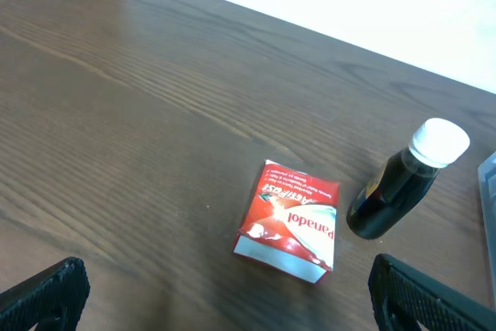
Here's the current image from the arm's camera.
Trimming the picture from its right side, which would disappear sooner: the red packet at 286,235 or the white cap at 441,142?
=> the white cap
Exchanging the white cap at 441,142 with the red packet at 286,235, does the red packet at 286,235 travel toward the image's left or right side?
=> right
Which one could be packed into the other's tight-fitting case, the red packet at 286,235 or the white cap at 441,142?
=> the white cap
